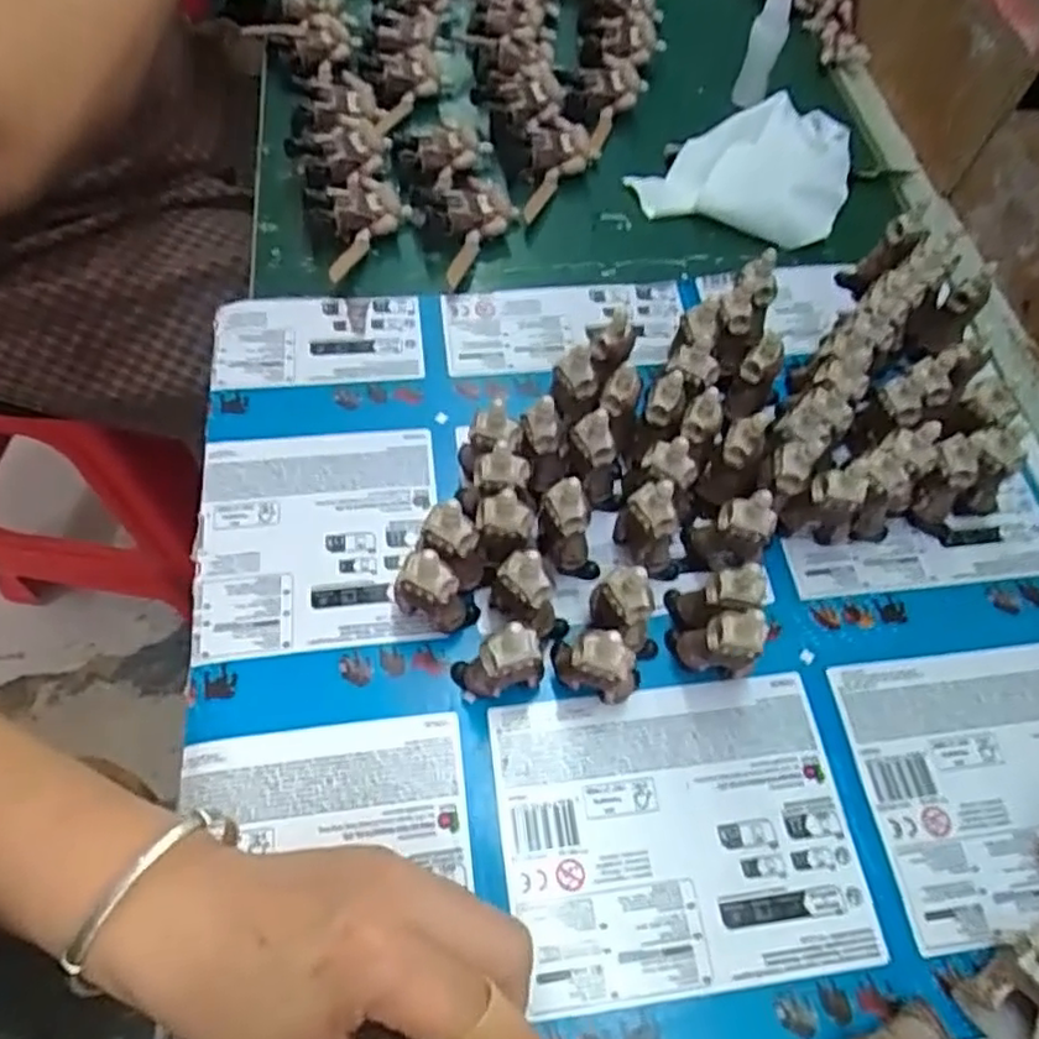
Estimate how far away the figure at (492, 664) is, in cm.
29.6
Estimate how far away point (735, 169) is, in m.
0.45
